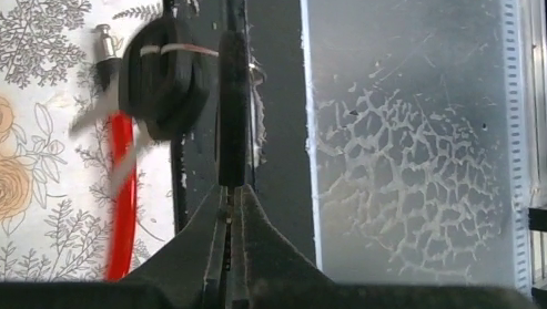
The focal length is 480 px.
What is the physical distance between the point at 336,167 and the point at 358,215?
0.053m

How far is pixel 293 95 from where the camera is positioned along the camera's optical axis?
39.9 cm

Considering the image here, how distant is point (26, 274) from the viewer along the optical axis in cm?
27.5

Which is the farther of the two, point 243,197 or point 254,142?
point 254,142

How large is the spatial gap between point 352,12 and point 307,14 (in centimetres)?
5.7

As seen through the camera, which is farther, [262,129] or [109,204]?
[262,129]

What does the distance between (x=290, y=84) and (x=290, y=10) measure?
62 millimetres

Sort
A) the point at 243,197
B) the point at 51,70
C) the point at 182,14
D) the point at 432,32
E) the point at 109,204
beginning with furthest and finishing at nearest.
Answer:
the point at 432,32 → the point at 182,14 → the point at 109,204 → the point at 51,70 → the point at 243,197

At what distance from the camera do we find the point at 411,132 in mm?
499

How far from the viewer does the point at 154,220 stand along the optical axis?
0.326m

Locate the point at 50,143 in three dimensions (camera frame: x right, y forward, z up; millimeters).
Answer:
(-137, 282, 7)

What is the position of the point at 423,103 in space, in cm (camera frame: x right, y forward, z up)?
(15.6, 51.1, 5.4)

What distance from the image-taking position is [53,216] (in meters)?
0.285

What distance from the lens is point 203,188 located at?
0.349 m

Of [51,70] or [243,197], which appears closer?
[243,197]

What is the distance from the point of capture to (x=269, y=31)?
381 millimetres

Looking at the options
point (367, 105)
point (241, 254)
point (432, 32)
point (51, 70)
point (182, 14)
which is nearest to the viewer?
point (241, 254)

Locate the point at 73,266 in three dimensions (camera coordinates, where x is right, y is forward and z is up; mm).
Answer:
(-125, 292, -70)

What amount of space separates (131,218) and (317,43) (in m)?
0.220

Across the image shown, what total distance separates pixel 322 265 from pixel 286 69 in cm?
17.2

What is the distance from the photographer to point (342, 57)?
0.434m

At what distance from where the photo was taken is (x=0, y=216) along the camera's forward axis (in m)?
0.266

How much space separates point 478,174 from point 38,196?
486 mm
